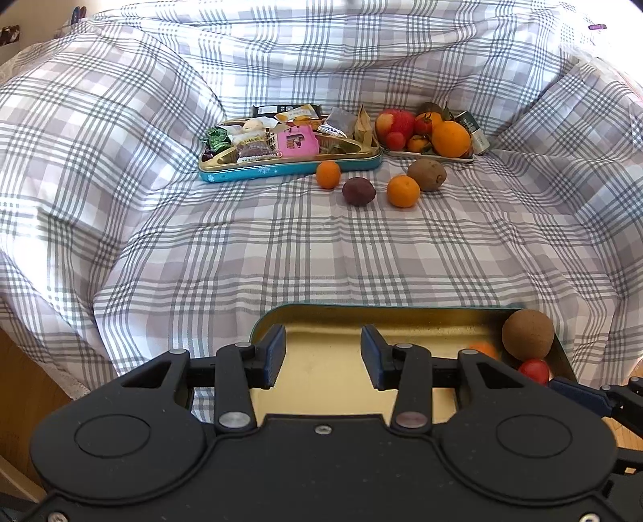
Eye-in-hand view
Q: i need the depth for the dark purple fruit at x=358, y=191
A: approx. 37.3 cm
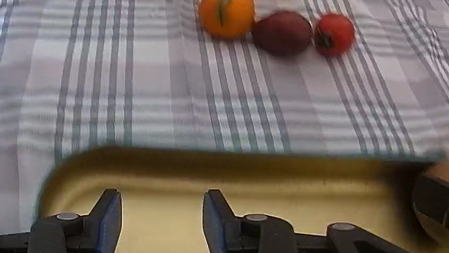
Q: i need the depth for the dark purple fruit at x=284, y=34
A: approx. 26.9 cm
